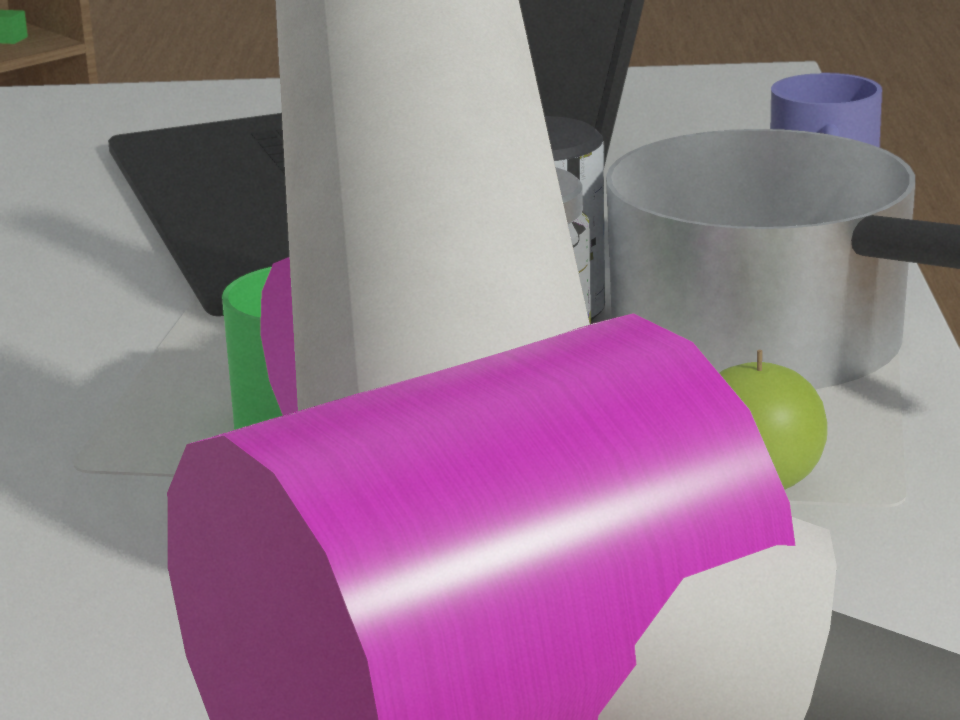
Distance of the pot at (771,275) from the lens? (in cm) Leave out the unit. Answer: 108.9
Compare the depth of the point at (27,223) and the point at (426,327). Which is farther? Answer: point at (27,223)
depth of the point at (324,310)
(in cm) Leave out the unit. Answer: 50.2
